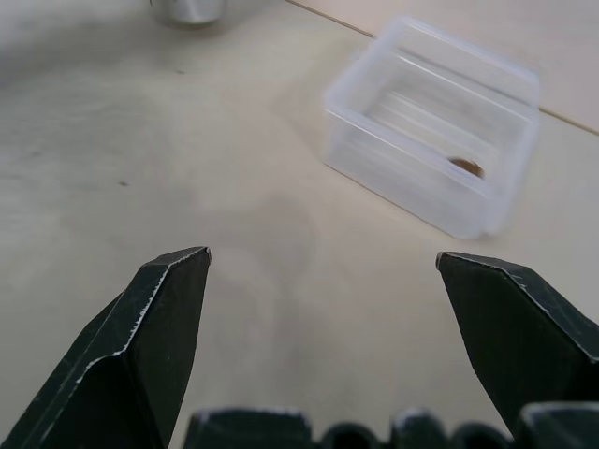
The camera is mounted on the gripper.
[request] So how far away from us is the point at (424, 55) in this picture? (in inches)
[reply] I'd say 10.7 in.
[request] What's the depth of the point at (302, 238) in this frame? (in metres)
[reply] 0.194 m from the camera.
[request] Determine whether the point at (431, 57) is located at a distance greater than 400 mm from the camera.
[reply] no
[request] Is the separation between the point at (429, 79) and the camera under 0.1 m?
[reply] no
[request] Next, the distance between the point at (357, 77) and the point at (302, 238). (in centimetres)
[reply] Straight line: 11.2 cm.
